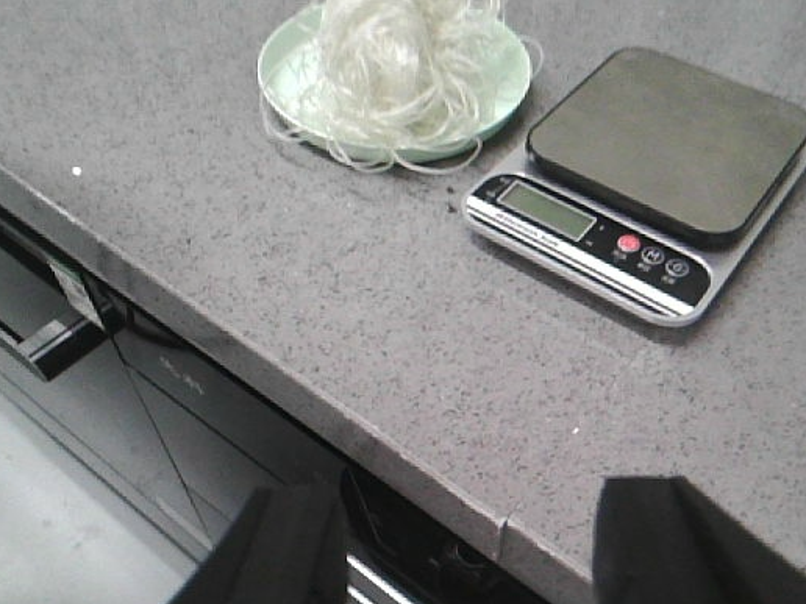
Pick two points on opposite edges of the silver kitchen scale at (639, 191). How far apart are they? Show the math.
Actual size ≈ 14.3 cm
Edge pixels: (540, 119), (759, 233)
Size in the image = √((759 - 540)² + (233 - 119)²) = 247 px
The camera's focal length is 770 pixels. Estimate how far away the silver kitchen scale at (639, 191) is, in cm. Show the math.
Depth = focal length · actual size / size in the image = 770 · 14.3 / 247 = 44.6 cm
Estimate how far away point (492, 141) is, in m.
0.508
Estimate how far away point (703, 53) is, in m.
0.587
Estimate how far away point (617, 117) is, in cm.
46.9
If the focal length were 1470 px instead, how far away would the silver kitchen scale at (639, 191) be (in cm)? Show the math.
Depth = focal length · actual size / size in the image = 1470 · 14.3 / 247 = 85.1 cm
